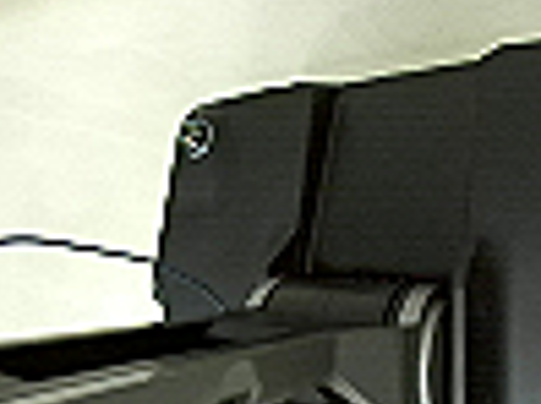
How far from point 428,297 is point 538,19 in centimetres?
53.6

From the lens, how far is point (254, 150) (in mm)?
619

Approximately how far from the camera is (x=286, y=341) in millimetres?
281

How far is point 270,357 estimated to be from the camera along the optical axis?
10.38 inches

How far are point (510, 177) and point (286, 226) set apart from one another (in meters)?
0.246

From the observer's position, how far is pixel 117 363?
0.296 metres

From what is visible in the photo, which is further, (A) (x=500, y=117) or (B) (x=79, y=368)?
(A) (x=500, y=117)

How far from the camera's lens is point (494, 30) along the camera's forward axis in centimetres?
71.9

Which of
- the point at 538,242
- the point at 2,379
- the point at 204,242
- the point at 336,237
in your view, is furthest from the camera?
the point at 204,242

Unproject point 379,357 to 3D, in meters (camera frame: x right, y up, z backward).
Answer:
(0.075, -0.107, -0.332)

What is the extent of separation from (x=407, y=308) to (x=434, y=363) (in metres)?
0.047

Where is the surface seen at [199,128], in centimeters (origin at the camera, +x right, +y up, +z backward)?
(-9.1, 9.7, -66.8)

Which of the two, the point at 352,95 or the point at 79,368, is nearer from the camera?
the point at 79,368

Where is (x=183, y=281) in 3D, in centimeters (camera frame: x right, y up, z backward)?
(-10.8, -10.0, -64.5)

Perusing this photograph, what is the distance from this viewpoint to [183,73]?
3.657ft

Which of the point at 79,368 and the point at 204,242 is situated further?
the point at 204,242

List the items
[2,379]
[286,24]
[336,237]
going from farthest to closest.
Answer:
[286,24] > [336,237] > [2,379]

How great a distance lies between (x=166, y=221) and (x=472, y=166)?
0.417 m

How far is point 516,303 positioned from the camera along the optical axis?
389 millimetres

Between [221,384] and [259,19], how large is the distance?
2.903 ft

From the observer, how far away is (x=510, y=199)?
0.409 metres

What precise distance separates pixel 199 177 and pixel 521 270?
419mm

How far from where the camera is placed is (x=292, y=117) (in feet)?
1.951
